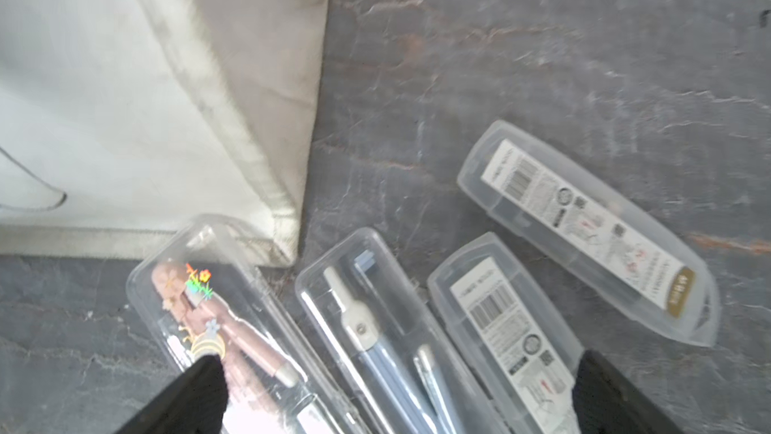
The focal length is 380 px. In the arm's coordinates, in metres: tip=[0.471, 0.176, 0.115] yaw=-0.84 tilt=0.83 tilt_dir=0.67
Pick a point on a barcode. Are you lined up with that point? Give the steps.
Barcode: pixel (496, 301)
Going straight down, the gripper lands at: (382, 352)
Offset right in the picture ≈ 0.053 m
Offset up in the picture ≈ 0.021 m
Picture right, in the arm's axes = (cos(yaw), sin(yaw)) = (cos(-0.84), sin(-0.84)) = (0.667, -0.745)
Picture up, in the arm's axes = (-sin(yaw), cos(yaw)) = (0.745, 0.667)
Move = offset right × picture right + offset up × picture up = 0.053 × (0.667, -0.745) + 0.021 × (0.745, 0.667) = (0.051, -0.025) m
Goal = tip + move = (0.471, 0.176) + (0.051, -0.025) = (0.522, 0.151) m
Distance to move = √(0.051² + (-0.025)²) = 0.057 m
Lined up (within 0.02 m)? 0.057 ≥ 0.02, so no
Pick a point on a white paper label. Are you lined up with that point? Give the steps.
White paper label: pixel (538, 374)
Going straight down, the gripper lands at: (382, 352)
Offset right in the picture ≈ 0.070 m
Offset up in the picture ≈ -0.008 m
Picture right, in the arm's axes = (cos(yaw), sin(yaw)) = (cos(-0.84), sin(-0.84)) = (0.667, -0.745)
Picture up, in the arm's axes = (-sin(yaw), cos(yaw)) = (0.745, 0.667)
Move = offset right × picture right + offset up × picture up = 0.070 × (0.667, -0.745) + (-0.008) × (0.745, 0.667) = (0.041, -0.057) m
Goal = tip + move = (0.471, 0.176) + (0.041, -0.057) = (0.512, 0.119) m
Distance to move = √(0.041² + (-0.057)²) = 0.070 m
Lined up (within 0.02 m)? 0.070 ≥ 0.02, so no
